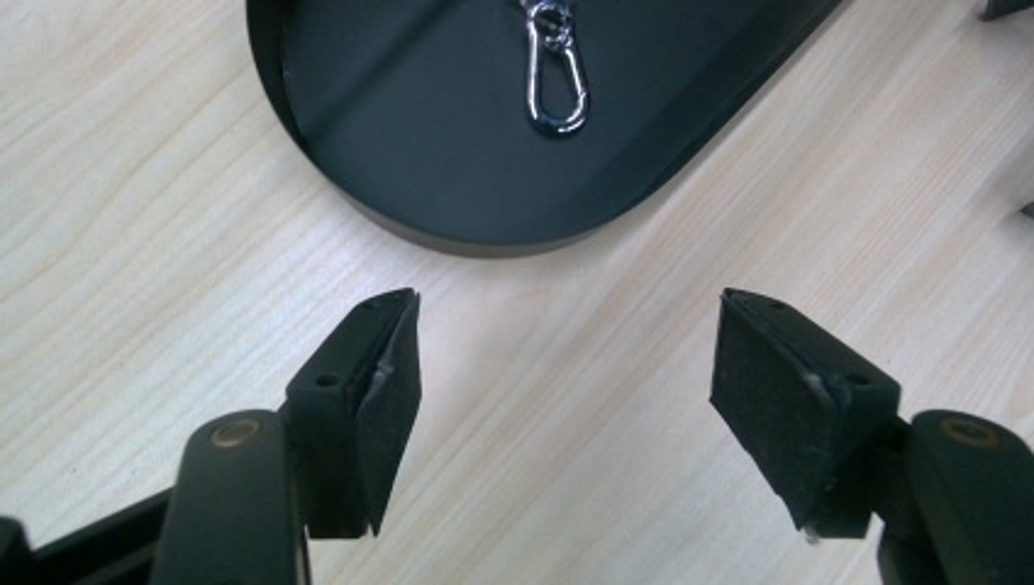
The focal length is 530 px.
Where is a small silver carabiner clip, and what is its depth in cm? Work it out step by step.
Location: (554, 25)
Edges: (530, 68), (579, 66)
Size in pixels = √((579 − 530)² + (68 − 66)²) = 49 px
True size ≈ 1.8 cm
Distance from the camera = focal length × true size ÷ size in pixels = 530 × 1.8 ÷ 49 = 19.5 cm
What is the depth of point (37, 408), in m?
0.168
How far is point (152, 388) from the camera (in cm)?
17.3
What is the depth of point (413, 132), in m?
0.190
